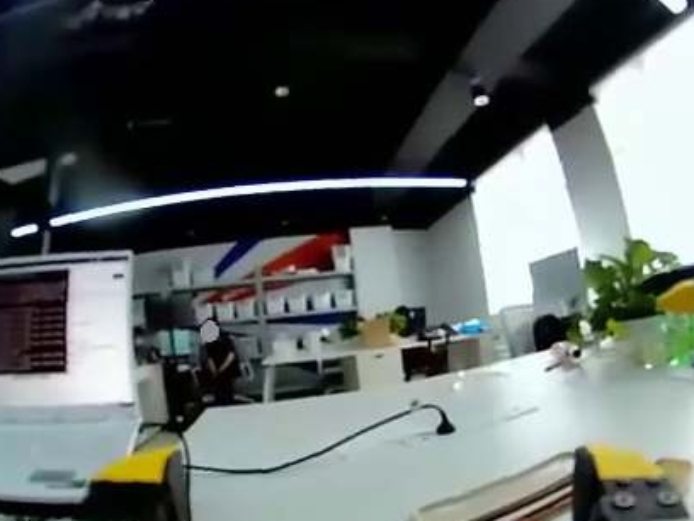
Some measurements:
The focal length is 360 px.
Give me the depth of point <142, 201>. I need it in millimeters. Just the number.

3506

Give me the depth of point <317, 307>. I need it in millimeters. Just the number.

4921

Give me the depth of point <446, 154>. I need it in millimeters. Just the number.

3780

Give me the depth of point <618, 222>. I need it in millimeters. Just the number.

2100

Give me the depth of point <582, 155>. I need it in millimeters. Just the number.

2419

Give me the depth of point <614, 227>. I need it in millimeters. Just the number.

2133

